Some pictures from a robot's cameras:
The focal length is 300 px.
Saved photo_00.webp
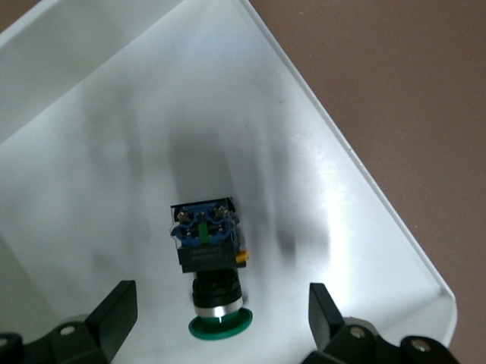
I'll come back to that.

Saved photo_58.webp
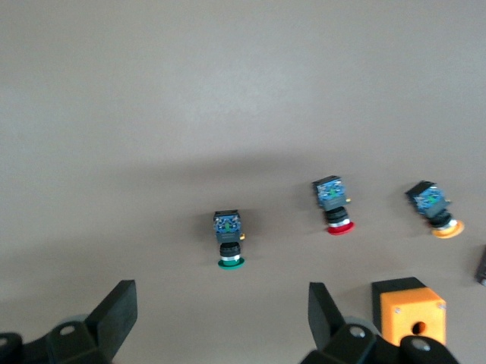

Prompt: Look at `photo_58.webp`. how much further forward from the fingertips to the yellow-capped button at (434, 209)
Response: 0.239m

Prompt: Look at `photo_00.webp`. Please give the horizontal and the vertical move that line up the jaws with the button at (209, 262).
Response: left 0.009m / up 0.015m

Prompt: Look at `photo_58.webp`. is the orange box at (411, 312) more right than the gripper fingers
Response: yes

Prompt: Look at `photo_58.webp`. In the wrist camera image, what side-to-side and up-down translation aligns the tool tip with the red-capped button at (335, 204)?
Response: right 0.134m / up 0.004m

